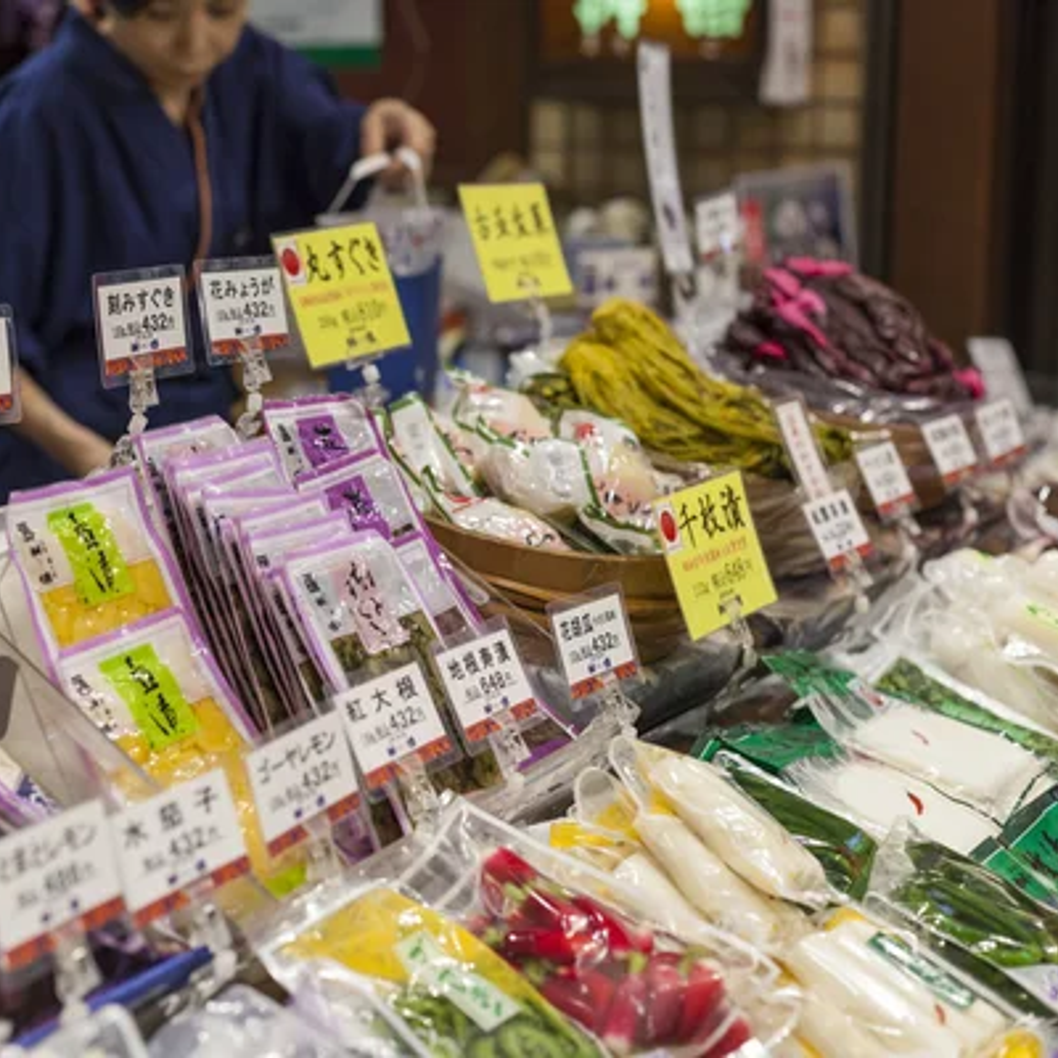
For this image, determine the depth of pixel 786,376. I need it in meters. -> 2.51 m
Range to the yellow label at 715,554? I need it in meters. -> 2.02 m
Is the white price sign at 51,882 nearer to the camera than pixel 892,527, or the other way round? -> The white price sign at 51,882
how far pixel 892,527 from the yellow label at 715,554
I need it in meters. -> 0.40 m
How far into the scene is the price tag at 662,157, counting from the camera? I need it in meters. -> 2.61 m
I'd like to know the distance between the packaged pickled vegetable at 91,559 and the white price sign at 51,882. I need it in meters. -> 0.34 m
